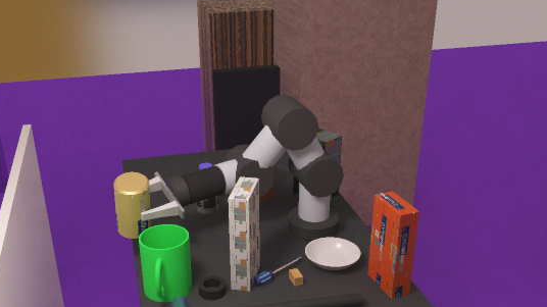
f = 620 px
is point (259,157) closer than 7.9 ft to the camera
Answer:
yes
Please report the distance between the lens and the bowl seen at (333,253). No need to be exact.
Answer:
4 ft
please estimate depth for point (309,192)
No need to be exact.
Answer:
4 ft
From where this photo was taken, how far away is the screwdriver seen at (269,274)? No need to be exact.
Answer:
4 ft
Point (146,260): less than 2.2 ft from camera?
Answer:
no
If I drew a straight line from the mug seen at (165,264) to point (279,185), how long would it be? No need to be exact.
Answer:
2 ft
